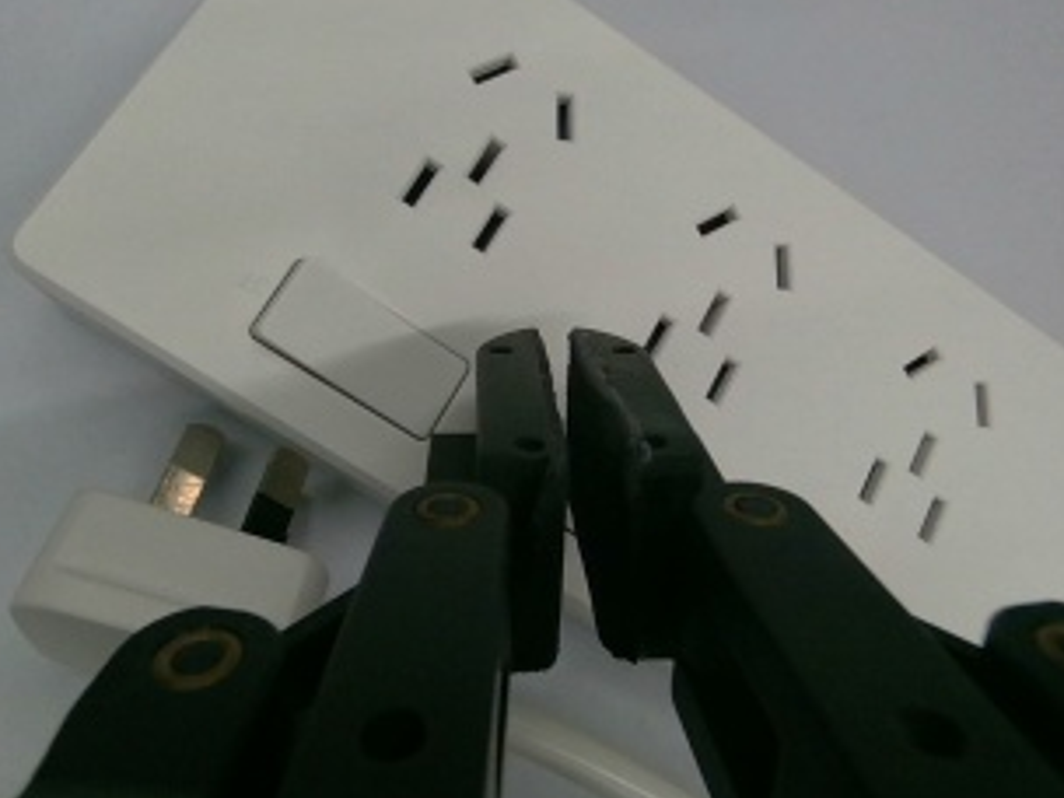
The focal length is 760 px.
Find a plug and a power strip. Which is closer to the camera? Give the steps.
Plug: pixel (134, 561), depth ≈ 9.1 cm
Power strip: pixel (397, 169), depth ≈ 11.6 cm
Depths: 9.1 < 11.6
Closer to the camera: plug
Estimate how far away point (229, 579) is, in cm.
9.4
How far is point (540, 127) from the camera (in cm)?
12.2
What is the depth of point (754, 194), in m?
0.129
